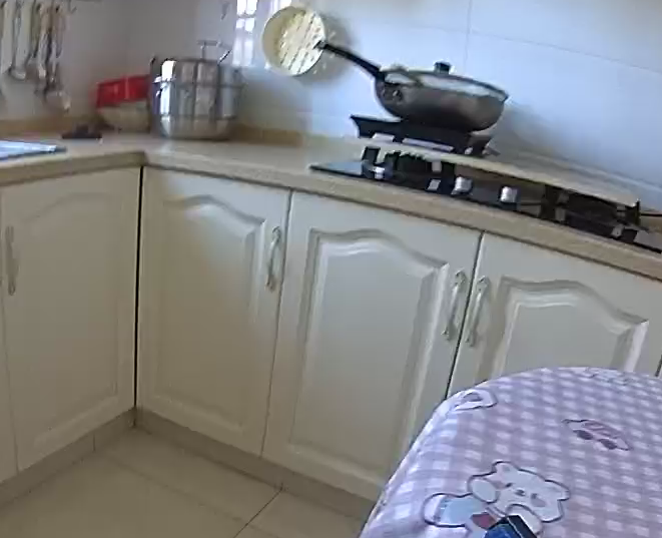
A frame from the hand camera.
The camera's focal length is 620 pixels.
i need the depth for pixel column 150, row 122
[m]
1.78 meters

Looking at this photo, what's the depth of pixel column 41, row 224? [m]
1.16 meters

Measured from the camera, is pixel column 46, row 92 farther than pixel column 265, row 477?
Yep

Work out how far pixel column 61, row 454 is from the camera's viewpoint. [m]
1.36 meters

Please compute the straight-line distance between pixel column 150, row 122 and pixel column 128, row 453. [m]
0.97 meters

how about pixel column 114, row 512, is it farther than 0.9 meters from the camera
Yep

